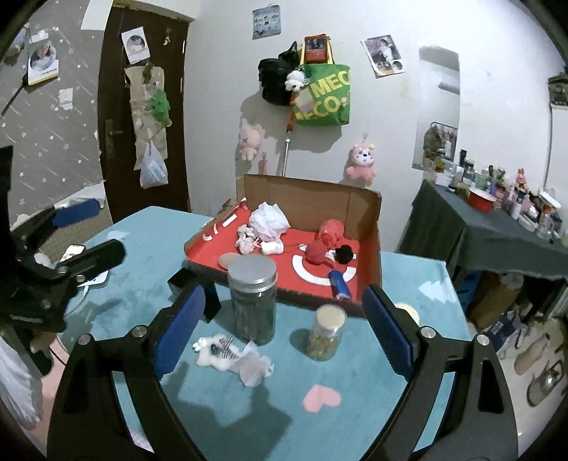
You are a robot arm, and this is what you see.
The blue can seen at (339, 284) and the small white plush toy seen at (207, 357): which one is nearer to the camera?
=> The small white plush toy
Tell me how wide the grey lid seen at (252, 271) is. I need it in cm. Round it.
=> 5 cm
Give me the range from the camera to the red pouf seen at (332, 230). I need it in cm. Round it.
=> 49 cm
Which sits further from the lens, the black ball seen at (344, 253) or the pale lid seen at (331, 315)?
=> The black ball
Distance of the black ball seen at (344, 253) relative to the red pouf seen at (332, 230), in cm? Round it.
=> 7 cm
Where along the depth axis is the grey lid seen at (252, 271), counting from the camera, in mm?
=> 236 mm
